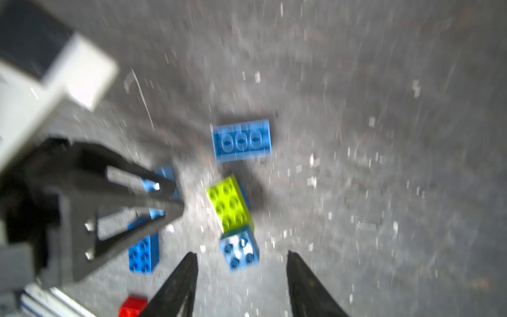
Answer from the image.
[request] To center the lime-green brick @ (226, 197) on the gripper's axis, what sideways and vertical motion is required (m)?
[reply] Move the gripper 0.02 m to the left and 0.03 m down.
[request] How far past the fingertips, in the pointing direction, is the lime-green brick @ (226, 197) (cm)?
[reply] 9 cm along the approach axis.
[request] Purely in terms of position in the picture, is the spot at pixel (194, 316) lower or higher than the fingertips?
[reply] In the picture, the spot at pixel (194, 316) appears lower than the fingertips.
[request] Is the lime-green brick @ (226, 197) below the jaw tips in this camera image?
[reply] No.
